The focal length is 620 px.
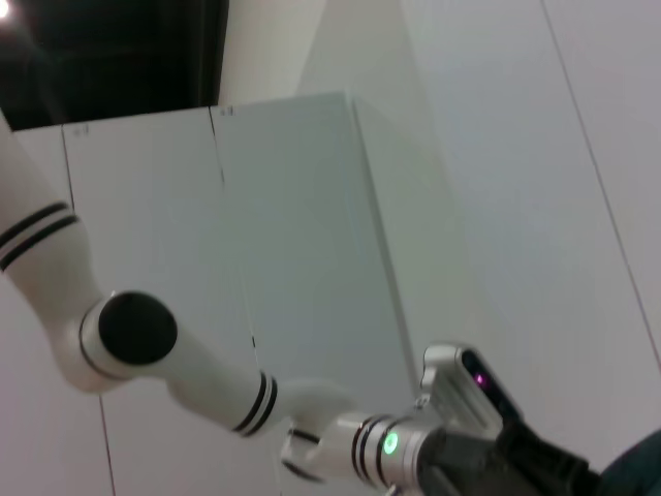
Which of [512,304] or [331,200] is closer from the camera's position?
[512,304]

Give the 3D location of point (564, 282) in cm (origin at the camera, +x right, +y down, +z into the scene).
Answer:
(33.1, 4.7, 91.7)

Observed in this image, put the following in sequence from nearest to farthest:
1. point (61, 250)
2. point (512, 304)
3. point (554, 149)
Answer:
1. point (61, 250)
2. point (554, 149)
3. point (512, 304)

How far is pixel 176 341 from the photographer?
0.493 metres

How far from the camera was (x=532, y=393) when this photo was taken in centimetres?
104.7

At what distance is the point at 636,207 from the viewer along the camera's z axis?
764mm

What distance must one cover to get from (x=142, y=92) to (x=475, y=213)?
3.826 m

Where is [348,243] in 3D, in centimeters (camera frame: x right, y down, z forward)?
(2.8, -1.9, 161.4)

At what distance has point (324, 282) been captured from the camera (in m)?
1.588

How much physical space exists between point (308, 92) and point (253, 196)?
2.027 ft

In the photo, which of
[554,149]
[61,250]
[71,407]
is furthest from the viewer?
[71,407]

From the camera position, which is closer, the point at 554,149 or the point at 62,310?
the point at 62,310

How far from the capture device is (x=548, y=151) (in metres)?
0.904

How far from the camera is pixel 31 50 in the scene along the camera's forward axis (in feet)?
13.974

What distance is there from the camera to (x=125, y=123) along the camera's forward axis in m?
1.591

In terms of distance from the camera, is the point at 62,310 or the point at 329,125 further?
the point at 329,125

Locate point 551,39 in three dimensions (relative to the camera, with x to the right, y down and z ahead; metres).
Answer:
(0.292, -0.289, 0.864)

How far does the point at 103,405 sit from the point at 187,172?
59.8cm

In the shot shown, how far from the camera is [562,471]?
33.3cm

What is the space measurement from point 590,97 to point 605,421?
1.455ft

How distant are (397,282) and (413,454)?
45.59 inches

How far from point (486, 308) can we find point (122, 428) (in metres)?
0.904

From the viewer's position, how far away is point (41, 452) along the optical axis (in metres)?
1.436
